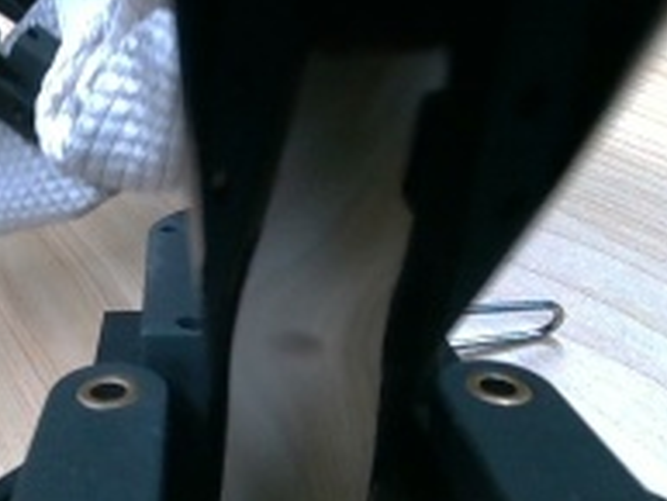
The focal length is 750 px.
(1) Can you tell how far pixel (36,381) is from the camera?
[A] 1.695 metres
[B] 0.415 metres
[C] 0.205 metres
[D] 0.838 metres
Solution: C
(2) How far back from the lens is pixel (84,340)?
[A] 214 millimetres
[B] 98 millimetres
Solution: A
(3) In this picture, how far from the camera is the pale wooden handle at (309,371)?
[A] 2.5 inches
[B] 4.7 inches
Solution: A
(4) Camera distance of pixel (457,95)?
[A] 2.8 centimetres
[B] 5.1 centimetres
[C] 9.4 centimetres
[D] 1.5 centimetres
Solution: B
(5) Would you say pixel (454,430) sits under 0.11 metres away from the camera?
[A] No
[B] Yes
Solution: B
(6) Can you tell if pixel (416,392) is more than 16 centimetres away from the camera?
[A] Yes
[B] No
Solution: B
